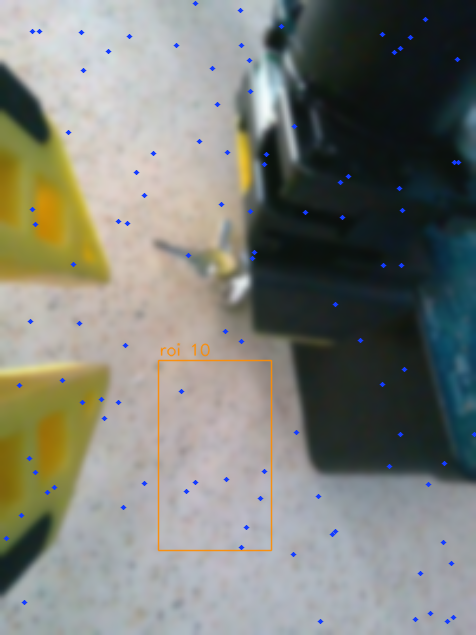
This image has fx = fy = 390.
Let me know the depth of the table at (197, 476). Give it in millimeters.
176
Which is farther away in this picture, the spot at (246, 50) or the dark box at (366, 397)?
spot at (246, 50)
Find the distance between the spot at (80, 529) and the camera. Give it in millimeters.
148
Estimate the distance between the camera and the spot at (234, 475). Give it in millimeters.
185
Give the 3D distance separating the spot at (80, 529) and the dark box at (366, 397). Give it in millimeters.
125
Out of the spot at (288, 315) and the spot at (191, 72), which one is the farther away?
spot at (191, 72)
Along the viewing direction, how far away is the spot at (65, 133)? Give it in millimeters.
201
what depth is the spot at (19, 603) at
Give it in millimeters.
132
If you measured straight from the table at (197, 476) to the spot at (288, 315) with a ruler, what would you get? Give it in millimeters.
93
